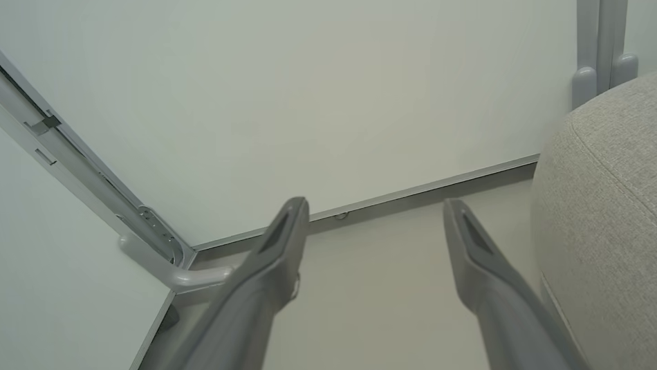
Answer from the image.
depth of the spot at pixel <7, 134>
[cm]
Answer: 58.0 cm
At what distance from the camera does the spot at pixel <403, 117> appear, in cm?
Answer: 61.7 cm
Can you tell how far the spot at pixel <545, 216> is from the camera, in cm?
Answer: 34.7 cm
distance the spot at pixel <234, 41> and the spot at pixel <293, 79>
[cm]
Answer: 11.0 cm
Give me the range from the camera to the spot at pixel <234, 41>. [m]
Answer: 0.566 m
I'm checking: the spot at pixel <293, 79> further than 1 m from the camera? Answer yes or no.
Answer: No
